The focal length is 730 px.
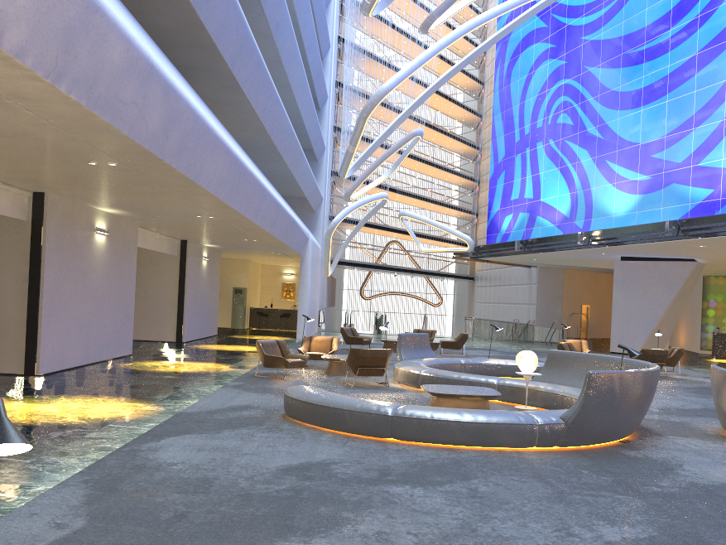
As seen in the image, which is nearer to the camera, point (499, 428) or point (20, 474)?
point (20, 474)

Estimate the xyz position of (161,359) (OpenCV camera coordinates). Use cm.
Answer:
(-506, 217, 1833)

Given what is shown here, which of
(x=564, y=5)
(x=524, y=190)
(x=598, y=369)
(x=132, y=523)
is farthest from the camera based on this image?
(x=524, y=190)

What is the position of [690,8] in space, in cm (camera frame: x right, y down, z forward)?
(1131, -908, 2558)

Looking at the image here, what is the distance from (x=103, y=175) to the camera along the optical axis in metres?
11.5

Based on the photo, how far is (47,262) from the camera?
13.9m

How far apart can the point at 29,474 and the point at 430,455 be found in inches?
161

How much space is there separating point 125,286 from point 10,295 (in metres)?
4.66

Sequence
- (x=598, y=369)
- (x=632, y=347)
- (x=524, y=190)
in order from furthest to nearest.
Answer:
(x=524, y=190)
(x=632, y=347)
(x=598, y=369)

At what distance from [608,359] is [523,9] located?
29405 millimetres

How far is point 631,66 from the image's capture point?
28.6 m

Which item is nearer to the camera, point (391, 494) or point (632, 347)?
point (391, 494)

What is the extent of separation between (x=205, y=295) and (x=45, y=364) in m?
13.5

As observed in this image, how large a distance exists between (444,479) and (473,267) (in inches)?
2042

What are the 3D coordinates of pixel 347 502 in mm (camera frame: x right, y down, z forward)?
(-132, 1933, 6106)

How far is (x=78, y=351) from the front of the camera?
50.9 feet

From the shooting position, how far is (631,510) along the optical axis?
6257 mm

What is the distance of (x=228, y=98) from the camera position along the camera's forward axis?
19152 millimetres

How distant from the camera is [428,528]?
5502 mm

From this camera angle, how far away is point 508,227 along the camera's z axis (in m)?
37.3

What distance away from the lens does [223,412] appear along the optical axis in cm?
1051

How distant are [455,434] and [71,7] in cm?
591

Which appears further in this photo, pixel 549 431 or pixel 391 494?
pixel 549 431
